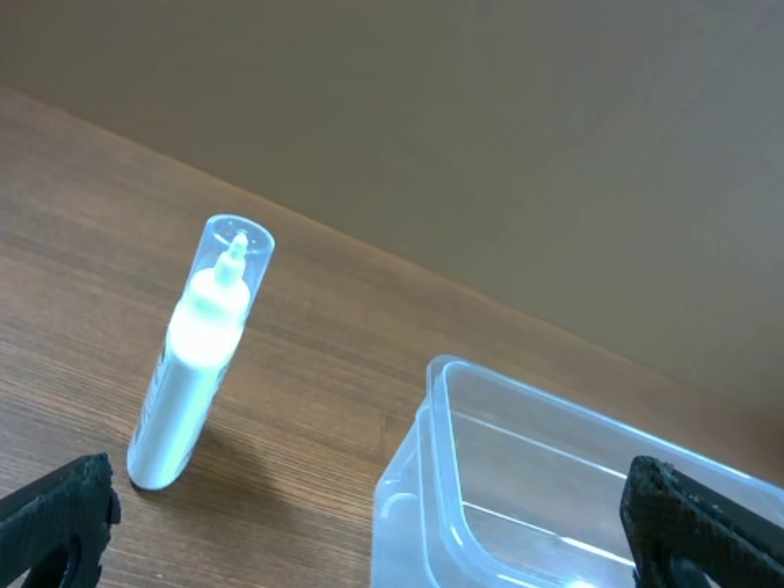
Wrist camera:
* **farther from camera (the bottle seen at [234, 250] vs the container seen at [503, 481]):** The container
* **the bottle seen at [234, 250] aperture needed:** 2.8 centimeters
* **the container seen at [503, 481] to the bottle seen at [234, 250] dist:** 20.8 centimeters
